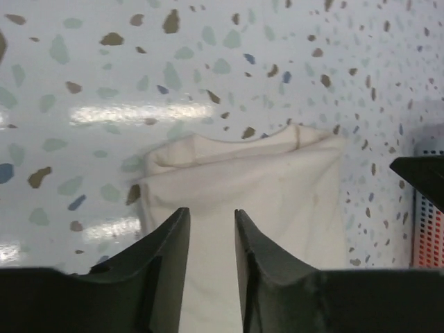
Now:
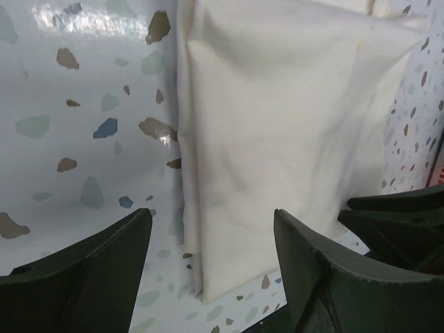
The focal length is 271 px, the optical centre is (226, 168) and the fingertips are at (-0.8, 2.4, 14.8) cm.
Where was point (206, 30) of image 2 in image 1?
[155, 200]
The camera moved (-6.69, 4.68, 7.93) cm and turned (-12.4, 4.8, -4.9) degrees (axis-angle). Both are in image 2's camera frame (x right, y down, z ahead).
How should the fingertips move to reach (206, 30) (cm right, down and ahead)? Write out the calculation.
In image 1: (155, 200)
Lens distortion: small
With the camera's turn undone = (155, 200) rotated by (12.4, -4.8, 4.9) degrees = (130, 134)
Parallax in y = 134 - 30 = 104 px
Pixels from centre = 134 - 168 = -34 px
Depth = (focal length * move down - pixels from centre * move ahead) / parallax = (271 * 4.68 - (-34) * 7.93) / 104 = (1268.28 - (-269.62)) / 104 = 1537.9 / 104 = 14.8 cm
Right of the camera = (x - centre x) * depth / focal length = (206 - 226) * 14.8 / 271 = -1.1 cm
Down from the camera = (y - centre y) * depth / focal length = (30 - 168) * 14.8 / 271 = -7.5 cm
From the fingertips = (right, down, depth) - fingertips = (-1.1, -7.5, 14.8) - (-0.8, 2.4, 14.8) = (-0.3, -9.9, 0.0) cm
Between the fingers? no
